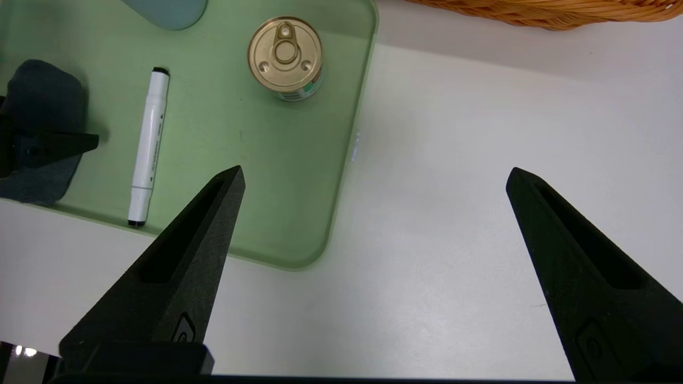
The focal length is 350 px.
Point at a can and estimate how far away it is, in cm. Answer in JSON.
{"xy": [285, 47], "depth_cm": 29.7}
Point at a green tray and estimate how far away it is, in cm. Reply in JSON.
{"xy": [231, 127], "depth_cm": 33.6}
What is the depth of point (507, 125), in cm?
31.7
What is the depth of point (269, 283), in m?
0.328
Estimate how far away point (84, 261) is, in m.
0.344
